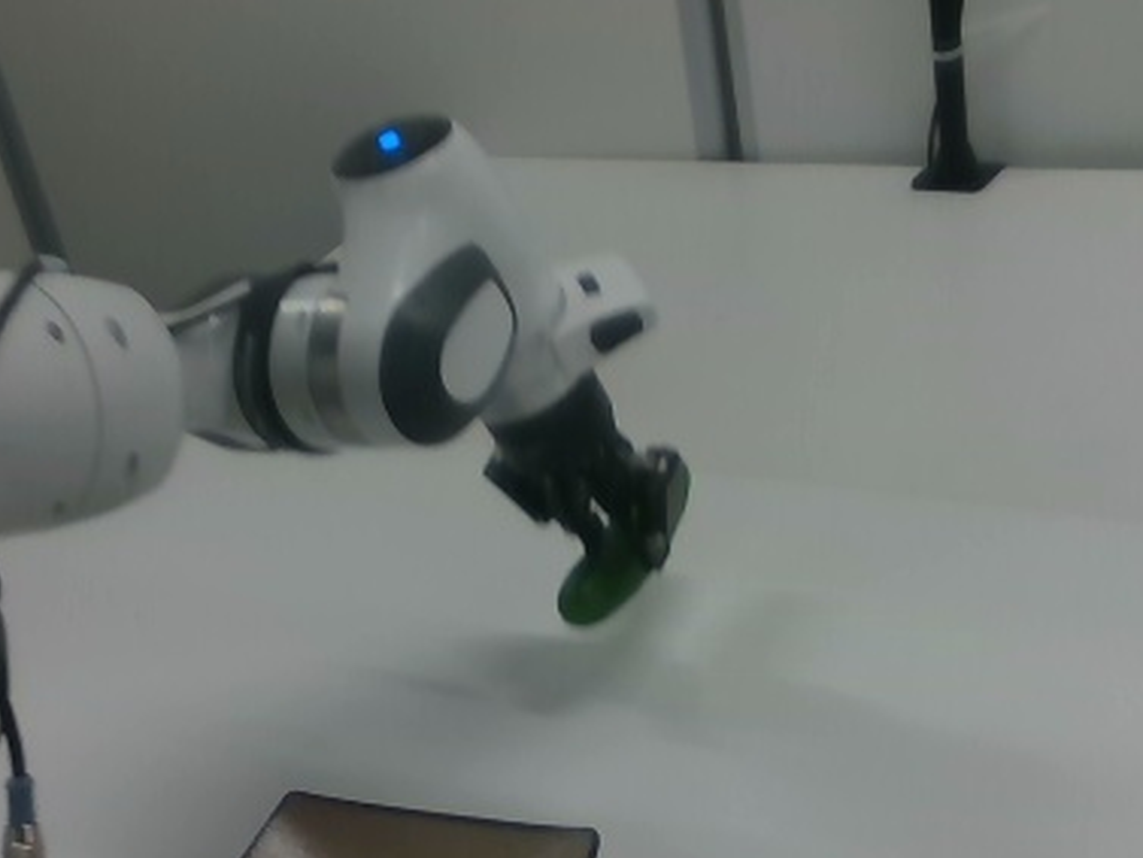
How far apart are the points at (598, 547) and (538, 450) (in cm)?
14.3
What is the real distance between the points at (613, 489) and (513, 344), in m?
0.146
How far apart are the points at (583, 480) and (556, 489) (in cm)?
2.7
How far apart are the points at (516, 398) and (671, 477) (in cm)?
12.1
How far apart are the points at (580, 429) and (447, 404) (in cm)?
15.8
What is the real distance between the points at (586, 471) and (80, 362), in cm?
45.1
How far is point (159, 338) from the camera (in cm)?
77.6
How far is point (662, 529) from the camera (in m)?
1.150
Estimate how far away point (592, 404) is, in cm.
109.3
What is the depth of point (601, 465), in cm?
112.3
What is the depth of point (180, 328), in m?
0.960
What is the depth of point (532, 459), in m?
1.101
